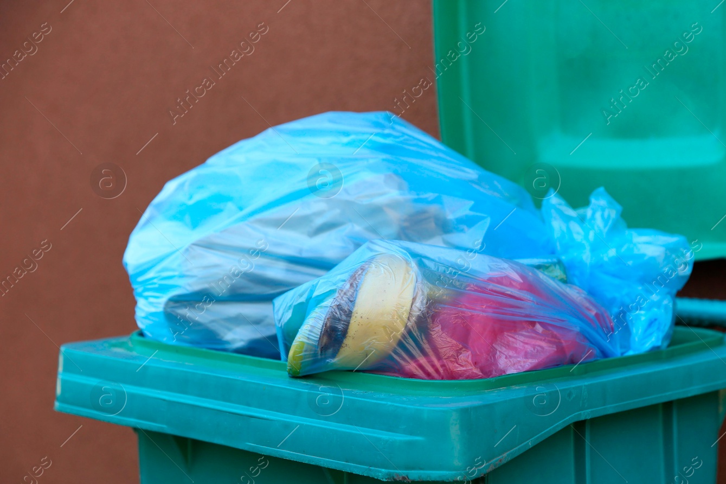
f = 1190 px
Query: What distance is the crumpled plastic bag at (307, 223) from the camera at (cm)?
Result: 111.3 cm
